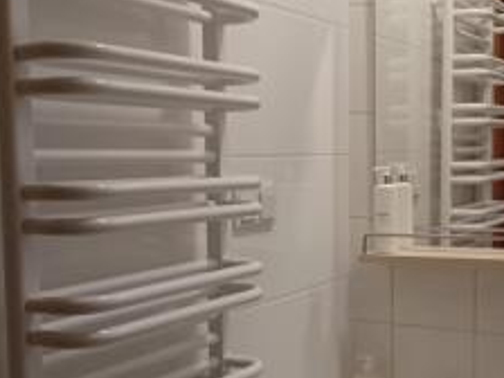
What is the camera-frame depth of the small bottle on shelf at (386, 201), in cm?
208.2
